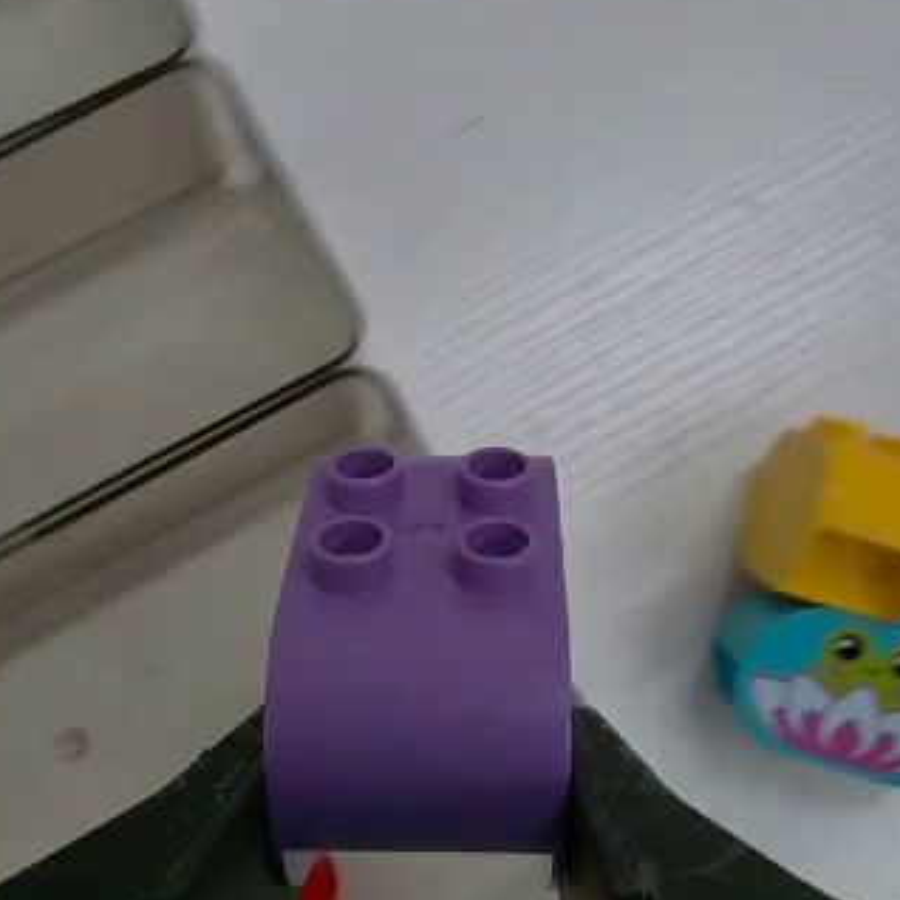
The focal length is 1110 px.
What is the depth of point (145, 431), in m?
0.30
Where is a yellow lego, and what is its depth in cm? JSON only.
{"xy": [853, 519], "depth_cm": 24.7}
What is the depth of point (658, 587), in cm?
30.5
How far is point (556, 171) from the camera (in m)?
0.31
